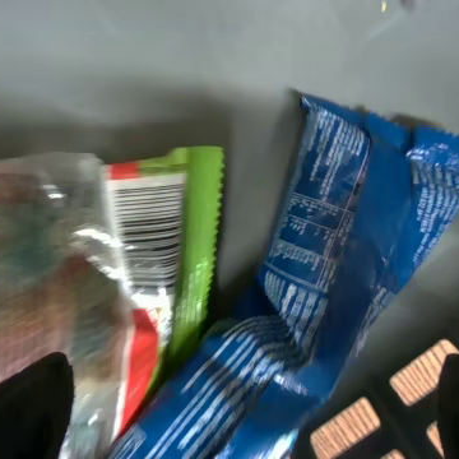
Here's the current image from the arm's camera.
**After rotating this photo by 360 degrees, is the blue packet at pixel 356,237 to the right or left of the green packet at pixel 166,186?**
right

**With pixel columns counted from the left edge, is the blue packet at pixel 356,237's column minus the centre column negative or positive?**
positive

